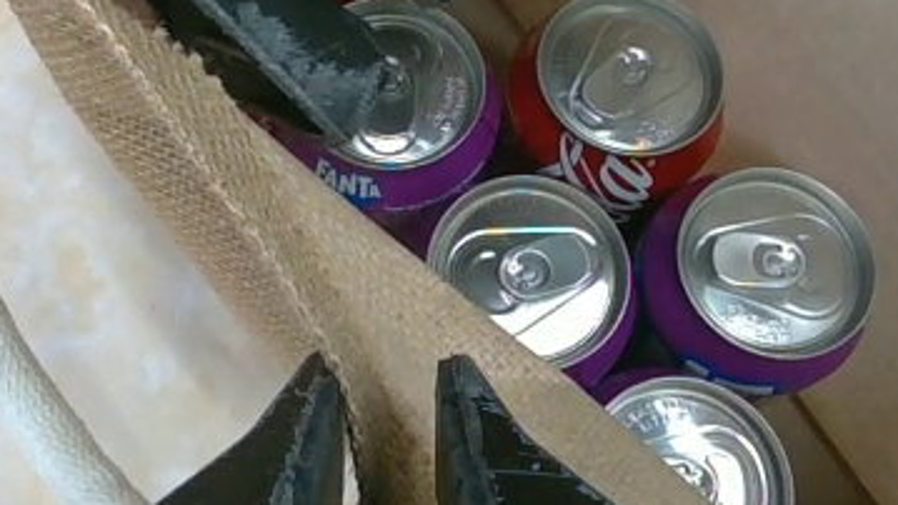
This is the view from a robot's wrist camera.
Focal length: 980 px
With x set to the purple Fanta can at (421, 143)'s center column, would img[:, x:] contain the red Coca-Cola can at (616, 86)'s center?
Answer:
yes
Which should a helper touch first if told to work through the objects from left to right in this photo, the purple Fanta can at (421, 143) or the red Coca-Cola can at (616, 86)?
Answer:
the purple Fanta can
